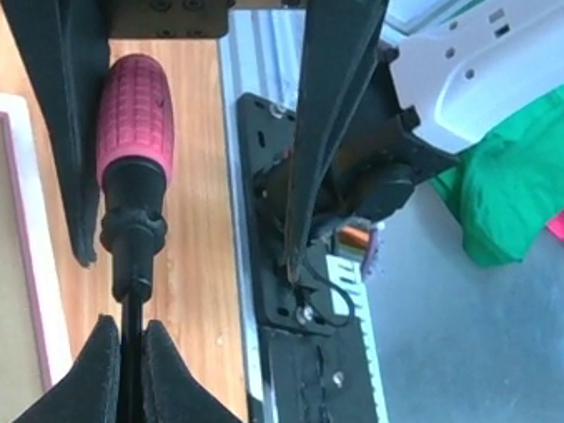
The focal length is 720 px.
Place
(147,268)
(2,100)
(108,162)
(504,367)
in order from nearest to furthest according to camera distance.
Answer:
1. (147,268)
2. (108,162)
3. (2,100)
4. (504,367)

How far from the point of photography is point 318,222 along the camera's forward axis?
1.698 ft

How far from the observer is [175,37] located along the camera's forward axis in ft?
0.75

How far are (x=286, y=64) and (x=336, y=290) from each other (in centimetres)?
24.7

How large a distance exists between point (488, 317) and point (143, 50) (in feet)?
1.32

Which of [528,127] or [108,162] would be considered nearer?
[108,162]

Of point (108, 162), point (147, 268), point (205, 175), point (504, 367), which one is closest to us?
point (147, 268)

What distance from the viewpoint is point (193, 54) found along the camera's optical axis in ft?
1.91

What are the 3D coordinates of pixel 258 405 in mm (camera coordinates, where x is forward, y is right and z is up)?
(472, -16, -127)

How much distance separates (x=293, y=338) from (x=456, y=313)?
21.4cm

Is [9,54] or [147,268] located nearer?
[147,268]

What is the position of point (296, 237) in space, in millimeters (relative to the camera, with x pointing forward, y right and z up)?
(200, 3, -7)

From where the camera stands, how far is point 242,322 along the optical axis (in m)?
0.49

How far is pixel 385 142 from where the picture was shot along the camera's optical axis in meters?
0.46

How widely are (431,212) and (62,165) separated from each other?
1.879ft

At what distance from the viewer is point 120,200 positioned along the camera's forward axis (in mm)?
169

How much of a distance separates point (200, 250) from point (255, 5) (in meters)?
0.29

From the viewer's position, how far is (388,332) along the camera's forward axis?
1.957 feet

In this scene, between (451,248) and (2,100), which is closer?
(2,100)

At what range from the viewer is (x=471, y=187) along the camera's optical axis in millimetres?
727

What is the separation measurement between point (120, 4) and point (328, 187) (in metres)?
0.30

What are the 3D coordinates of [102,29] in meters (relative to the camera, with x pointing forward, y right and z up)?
(0.216, -0.055, 0.056)

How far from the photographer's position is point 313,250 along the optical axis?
0.57 meters
